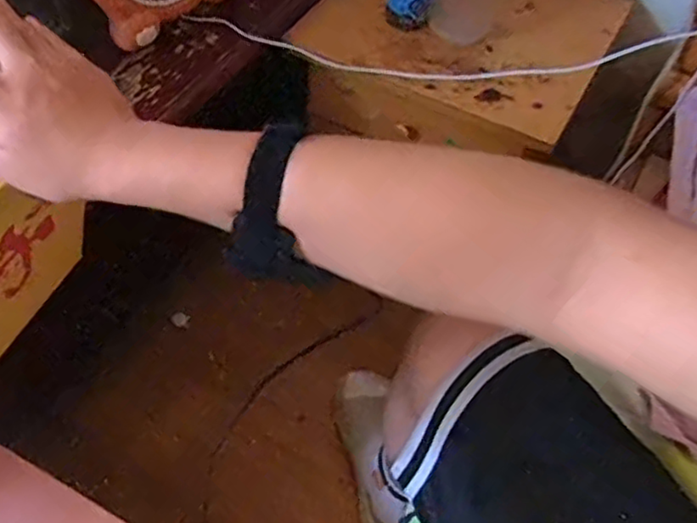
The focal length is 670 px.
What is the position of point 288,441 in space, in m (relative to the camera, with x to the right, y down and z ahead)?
(-0.099, 0.282, 1.088)

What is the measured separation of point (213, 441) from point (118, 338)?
0.722ft

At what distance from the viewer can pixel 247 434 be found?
1.070 meters

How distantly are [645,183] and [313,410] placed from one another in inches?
23.89

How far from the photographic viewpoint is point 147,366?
41.73 inches

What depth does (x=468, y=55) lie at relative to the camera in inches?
37.82

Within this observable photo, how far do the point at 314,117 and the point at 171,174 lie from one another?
701 mm

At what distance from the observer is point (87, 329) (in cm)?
102.3

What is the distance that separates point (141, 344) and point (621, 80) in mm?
839

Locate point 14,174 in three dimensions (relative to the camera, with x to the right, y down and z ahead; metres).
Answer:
(-0.197, -0.051, 0.375)

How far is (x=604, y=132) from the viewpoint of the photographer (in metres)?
1.084

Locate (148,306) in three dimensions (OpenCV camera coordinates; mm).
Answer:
(-322, 72, 1054)

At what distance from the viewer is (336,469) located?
109.8 cm

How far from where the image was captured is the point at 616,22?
40.28 inches

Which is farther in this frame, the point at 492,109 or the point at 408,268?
the point at 492,109

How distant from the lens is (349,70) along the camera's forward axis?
904 millimetres

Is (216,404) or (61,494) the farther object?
(216,404)

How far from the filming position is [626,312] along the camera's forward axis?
0.297 metres

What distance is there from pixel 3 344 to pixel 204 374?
49.0 centimetres

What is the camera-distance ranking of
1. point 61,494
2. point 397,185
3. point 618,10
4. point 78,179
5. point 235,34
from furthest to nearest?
1. point 618,10
2. point 235,34
3. point 61,494
4. point 78,179
5. point 397,185

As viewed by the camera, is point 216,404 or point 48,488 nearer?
point 48,488

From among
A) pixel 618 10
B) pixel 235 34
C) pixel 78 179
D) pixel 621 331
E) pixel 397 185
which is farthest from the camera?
pixel 618 10

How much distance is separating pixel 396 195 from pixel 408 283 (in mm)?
47
